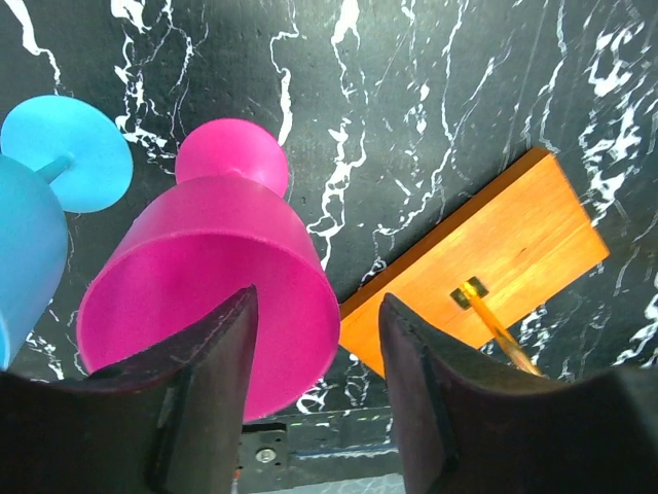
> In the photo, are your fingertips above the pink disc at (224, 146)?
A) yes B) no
B
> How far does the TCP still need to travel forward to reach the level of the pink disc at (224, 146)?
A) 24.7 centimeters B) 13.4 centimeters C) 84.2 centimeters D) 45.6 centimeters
B
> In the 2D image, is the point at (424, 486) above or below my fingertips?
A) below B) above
A
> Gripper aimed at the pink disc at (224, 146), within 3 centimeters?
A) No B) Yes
A
